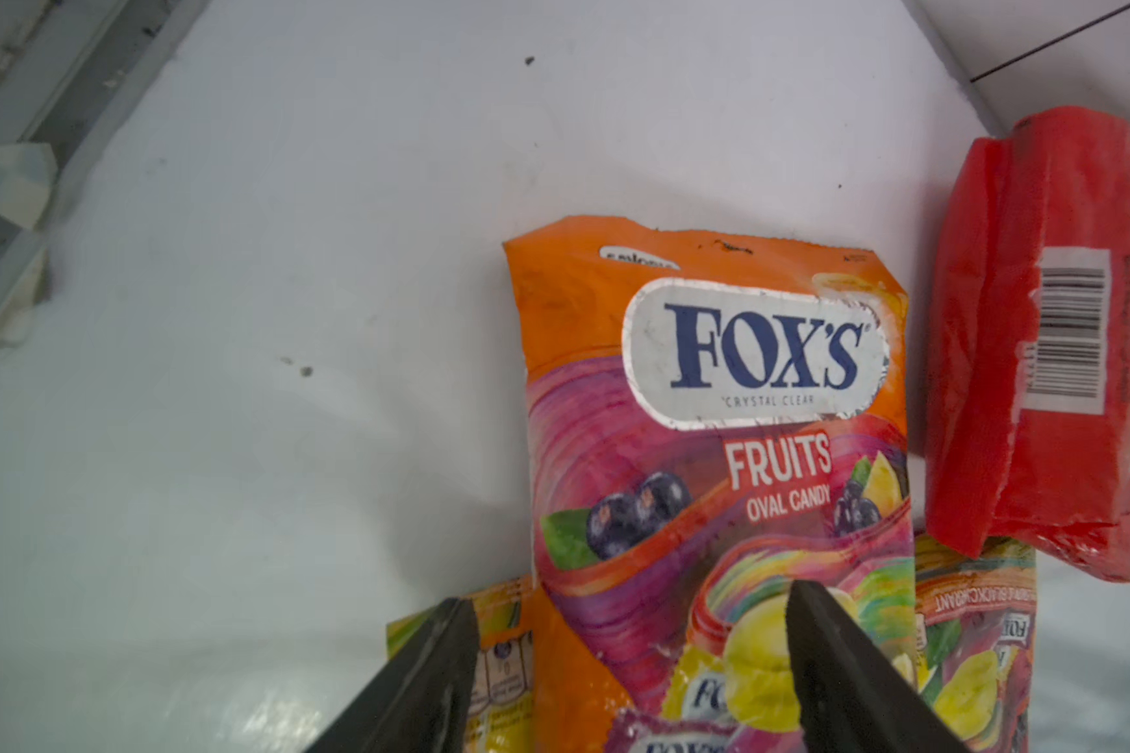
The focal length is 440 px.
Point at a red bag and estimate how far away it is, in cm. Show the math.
Position in the image: (1067, 345)
Endpoints: (1067, 108), (1067, 561)
Apparent size = 561 - 108 = 453 px
True size ~ 13.9 cm
Depth = focal length * true size / apparent size = 440 * 13.9 / 453 = 13.5 cm
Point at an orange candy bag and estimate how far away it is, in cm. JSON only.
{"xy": [717, 354], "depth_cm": 11.4}
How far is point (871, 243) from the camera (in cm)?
16.9
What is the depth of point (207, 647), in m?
0.101
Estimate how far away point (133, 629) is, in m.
0.096
